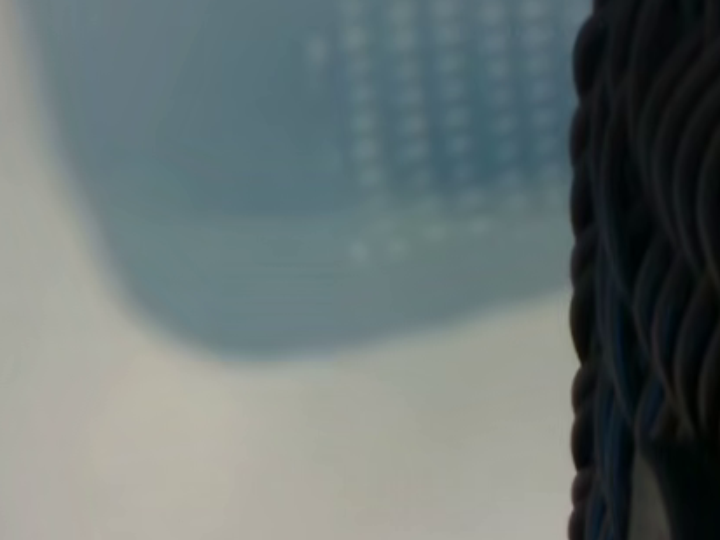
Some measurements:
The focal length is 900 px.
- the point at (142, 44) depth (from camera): 18 cm
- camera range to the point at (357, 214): 21 cm
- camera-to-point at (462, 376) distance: 23 cm
